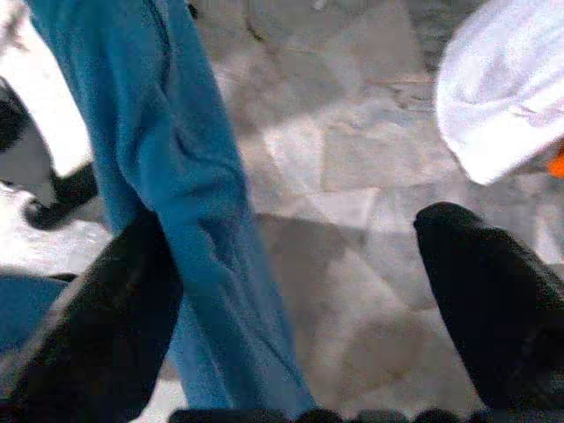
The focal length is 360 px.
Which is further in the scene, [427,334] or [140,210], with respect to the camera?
[427,334]

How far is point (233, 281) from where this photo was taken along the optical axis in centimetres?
7.8

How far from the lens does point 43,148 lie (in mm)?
522

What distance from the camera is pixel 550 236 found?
0.91 meters

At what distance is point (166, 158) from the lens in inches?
2.89

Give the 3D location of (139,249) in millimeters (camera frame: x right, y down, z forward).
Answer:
(-27, 8, 69)

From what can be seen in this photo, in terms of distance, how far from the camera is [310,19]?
96.7 cm

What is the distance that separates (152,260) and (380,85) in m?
0.98

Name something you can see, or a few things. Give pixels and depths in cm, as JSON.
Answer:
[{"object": "blue garment", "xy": [168, 150], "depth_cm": 7.4}]

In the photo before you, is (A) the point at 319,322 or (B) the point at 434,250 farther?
(A) the point at 319,322

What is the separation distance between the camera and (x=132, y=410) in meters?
0.07

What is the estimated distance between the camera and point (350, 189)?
0.84m

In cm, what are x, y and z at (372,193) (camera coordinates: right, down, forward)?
(21.6, -3.6, 85.0)

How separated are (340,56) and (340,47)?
0.03 metres

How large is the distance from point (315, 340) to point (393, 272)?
23.2 cm

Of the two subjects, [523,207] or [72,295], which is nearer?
[72,295]

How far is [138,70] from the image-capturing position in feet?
0.25

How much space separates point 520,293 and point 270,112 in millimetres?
840
